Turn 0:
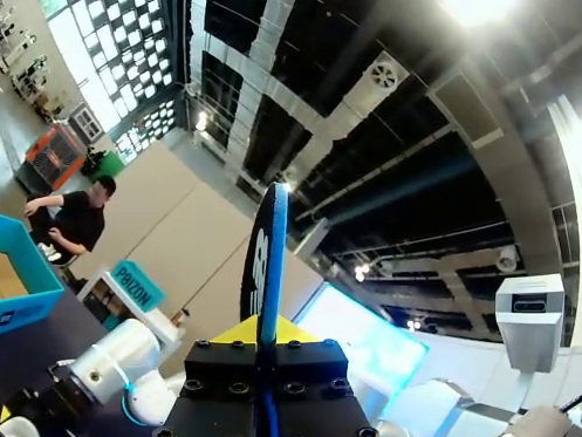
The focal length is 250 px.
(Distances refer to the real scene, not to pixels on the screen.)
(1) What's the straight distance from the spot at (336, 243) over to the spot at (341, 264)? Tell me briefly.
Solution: About 0.85 m apart.
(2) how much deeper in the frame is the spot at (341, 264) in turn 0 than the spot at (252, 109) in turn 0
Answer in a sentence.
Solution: Depth difference is 2.05 m.
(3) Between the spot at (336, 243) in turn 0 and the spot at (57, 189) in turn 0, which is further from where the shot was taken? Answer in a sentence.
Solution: I'd go with the spot at (336, 243) in turn 0.
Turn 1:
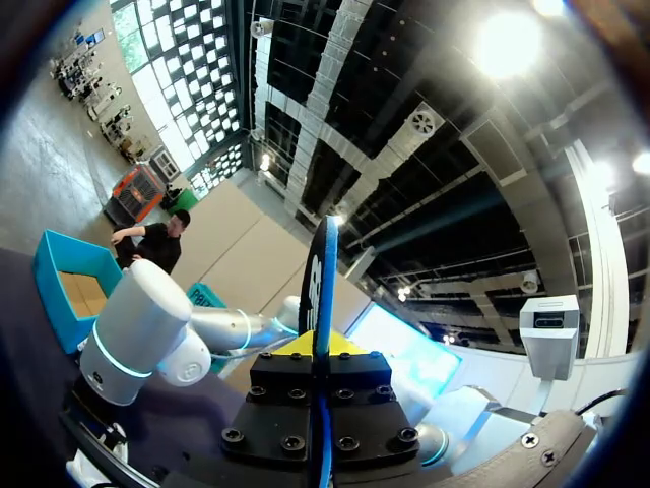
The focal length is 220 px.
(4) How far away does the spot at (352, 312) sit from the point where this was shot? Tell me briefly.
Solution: 2.15 m, roughly.
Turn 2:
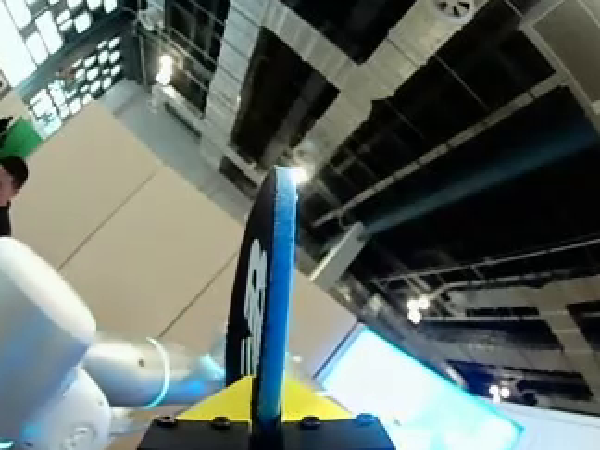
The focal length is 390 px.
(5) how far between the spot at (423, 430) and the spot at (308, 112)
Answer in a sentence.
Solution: It comes to 4.80 m.
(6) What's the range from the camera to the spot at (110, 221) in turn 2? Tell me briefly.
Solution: Looks like 2.22 m.
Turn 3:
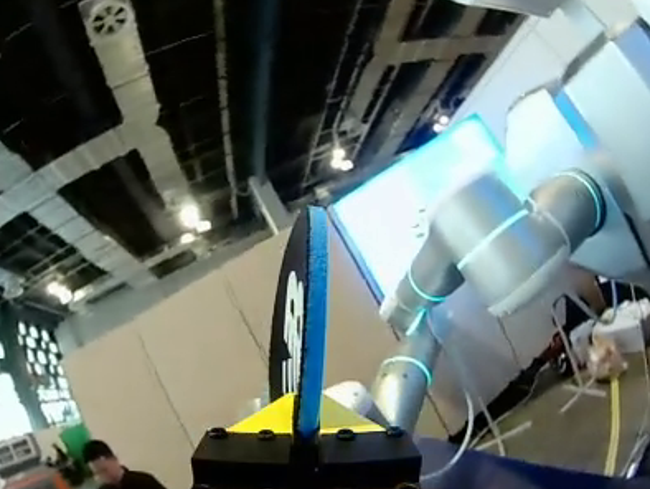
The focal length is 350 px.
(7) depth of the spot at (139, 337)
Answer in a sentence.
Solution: The depth is 2.13 m.
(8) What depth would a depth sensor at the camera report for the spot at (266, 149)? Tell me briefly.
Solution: Roughly 5.74 m.
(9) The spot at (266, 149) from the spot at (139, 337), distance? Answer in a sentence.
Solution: That's roughly 4.27 m.
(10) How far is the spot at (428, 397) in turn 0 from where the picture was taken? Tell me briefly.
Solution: Looks like 0.41 m.
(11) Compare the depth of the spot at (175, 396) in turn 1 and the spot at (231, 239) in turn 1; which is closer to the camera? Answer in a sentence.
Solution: The spot at (175, 396) in turn 1 is the nearer one.
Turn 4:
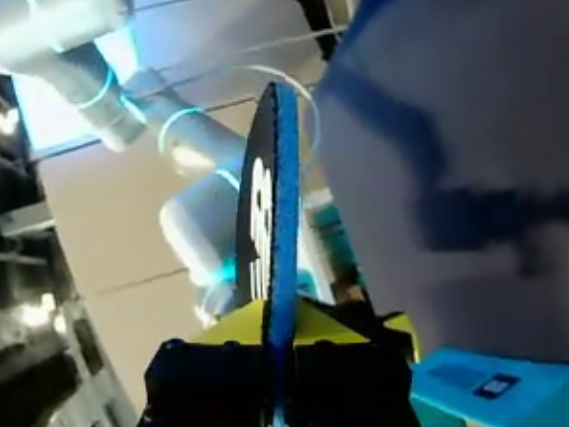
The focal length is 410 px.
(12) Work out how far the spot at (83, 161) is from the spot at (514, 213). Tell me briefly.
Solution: About 2.09 m, straight-line.
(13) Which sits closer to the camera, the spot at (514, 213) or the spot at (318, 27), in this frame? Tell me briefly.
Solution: The spot at (514, 213), it seems.
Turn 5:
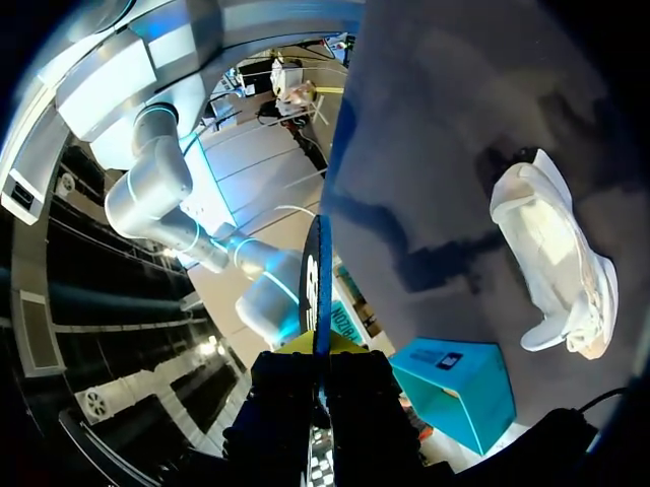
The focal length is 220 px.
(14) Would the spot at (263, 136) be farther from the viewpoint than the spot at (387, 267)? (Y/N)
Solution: Y
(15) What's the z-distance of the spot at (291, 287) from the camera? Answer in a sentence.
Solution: The spot at (291, 287) sits about 0.38 m away.
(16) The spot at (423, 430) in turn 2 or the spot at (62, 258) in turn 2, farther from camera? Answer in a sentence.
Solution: It would be the spot at (62, 258) in turn 2.
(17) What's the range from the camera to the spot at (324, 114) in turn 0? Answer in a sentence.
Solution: The spot at (324, 114) in turn 0 sits about 3.93 m away.
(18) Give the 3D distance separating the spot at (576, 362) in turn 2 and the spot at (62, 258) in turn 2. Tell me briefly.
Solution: Roughly 7.15 m.
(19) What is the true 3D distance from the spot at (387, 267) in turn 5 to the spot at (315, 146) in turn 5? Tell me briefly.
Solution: Somewhere around 2.20 m.
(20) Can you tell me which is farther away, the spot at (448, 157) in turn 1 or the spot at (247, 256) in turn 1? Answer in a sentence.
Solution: It's the spot at (448, 157) in turn 1.
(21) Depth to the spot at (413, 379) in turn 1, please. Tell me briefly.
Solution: Somewhere near 1.49 m.
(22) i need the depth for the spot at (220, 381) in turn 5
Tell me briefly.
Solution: Looks like 4.68 m.
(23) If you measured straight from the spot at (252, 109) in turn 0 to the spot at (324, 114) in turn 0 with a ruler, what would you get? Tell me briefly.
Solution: Around 1.78 m, point to point.
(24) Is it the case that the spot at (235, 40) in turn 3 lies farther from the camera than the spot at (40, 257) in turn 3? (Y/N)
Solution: N
